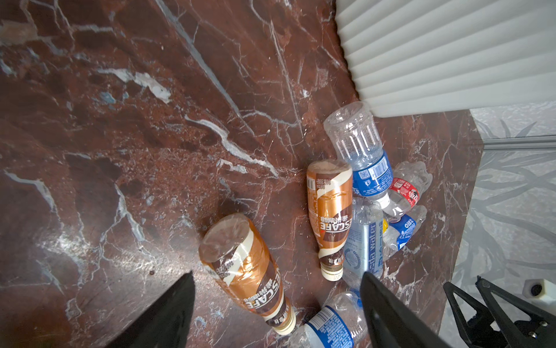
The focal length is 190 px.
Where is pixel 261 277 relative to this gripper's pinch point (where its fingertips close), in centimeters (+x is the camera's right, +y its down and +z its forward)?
(-1.4, 4.2, 9.3)

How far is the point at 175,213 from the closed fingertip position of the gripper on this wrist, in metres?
0.149

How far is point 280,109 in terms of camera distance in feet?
0.841

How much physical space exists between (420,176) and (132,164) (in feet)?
1.394

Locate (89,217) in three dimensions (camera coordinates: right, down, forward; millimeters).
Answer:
(-161, 35, 167)

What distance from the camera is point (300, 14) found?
0.862 ft

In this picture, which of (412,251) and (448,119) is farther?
(448,119)

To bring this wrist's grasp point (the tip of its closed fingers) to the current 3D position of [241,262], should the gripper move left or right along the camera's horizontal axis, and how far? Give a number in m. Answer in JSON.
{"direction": "left", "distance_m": 0.031}

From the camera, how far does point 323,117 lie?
0.972 ft

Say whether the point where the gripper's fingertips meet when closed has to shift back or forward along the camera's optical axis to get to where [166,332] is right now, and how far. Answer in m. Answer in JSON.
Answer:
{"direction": "back", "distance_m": 0.021}

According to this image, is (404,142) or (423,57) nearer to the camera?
(423,57)

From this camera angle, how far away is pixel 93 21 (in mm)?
160

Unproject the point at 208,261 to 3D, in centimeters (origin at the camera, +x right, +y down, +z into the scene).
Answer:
(-5.9, 7.1, 17.0)

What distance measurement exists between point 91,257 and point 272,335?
0.236m

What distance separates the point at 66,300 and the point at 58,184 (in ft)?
0.300

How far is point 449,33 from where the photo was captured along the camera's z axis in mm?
191

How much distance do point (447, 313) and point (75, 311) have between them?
0.893 m

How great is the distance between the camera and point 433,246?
0.532 metres

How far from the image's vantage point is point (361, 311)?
0.975 feet

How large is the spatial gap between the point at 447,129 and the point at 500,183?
36.7 cm

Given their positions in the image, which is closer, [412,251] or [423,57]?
[423,57]

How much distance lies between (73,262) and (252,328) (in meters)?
0.206

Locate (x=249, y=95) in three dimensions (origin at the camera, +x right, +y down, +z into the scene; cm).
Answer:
(-3.3, -8.7, 23.3)

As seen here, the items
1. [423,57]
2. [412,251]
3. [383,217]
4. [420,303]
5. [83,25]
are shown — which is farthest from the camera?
[420,303]

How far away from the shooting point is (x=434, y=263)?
542mm

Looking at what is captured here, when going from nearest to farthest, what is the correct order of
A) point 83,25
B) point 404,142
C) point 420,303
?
point 83,25 → point 404,142 → point 420,303

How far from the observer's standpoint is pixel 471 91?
208 millimetres
